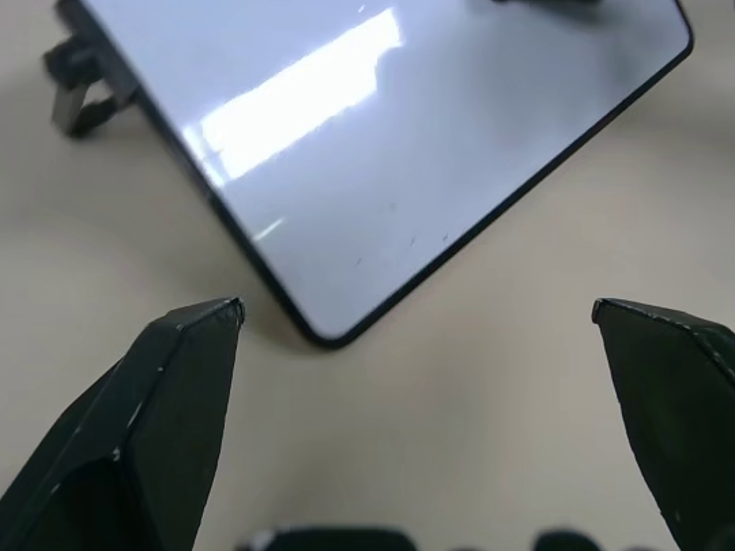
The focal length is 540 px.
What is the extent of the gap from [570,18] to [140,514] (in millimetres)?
260

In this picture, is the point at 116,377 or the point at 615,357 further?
the point at 615,357

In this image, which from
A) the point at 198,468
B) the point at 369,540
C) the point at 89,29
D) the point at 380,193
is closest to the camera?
the point at 369,540

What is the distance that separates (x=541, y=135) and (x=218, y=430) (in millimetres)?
197

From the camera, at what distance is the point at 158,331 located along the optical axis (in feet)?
0.25

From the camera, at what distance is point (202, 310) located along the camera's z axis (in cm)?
8.7

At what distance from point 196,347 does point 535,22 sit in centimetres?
21.9

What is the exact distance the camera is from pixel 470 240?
0.700ft

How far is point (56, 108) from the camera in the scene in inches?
6.65

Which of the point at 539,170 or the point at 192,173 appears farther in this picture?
the point at 539,170

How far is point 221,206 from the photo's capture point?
16.8 cm

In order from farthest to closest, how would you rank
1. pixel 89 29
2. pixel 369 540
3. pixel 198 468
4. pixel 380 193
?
pixel 380 193
pixel 89 29
pixel 198 468
pixel 369 540

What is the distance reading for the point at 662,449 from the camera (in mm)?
80

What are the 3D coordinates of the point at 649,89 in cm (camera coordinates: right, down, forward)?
(14.5, -9.6, 27.0)

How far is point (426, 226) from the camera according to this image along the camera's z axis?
20.3cm

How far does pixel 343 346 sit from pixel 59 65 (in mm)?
115

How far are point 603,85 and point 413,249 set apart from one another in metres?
0.14

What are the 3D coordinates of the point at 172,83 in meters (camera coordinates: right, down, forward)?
(-0.059, -0.058, 0.162)

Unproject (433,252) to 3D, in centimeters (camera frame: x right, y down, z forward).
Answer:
(2.5, -0.9, 20.4)

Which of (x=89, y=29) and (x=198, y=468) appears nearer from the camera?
(x=198, y=468)

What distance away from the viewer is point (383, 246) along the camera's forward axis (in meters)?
0.19

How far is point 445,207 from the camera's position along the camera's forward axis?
0.21 meters
